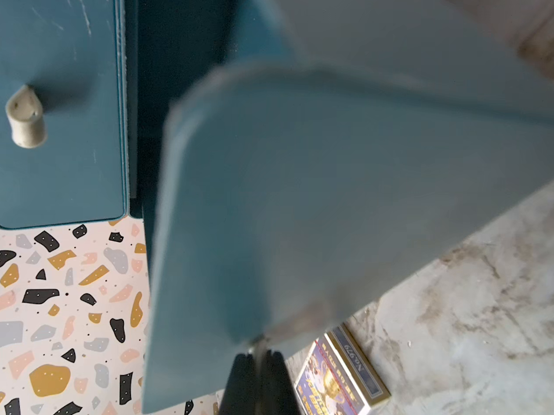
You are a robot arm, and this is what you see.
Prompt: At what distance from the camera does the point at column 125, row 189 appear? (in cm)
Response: 18.4 cm

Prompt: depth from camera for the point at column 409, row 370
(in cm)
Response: 19.0 cm

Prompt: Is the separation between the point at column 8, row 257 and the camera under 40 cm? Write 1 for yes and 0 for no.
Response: 0

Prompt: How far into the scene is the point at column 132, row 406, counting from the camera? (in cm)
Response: 59.5 cm

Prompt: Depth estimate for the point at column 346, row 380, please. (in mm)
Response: 214 mm

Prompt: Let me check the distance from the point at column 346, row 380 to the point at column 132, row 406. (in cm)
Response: 57.8 cm

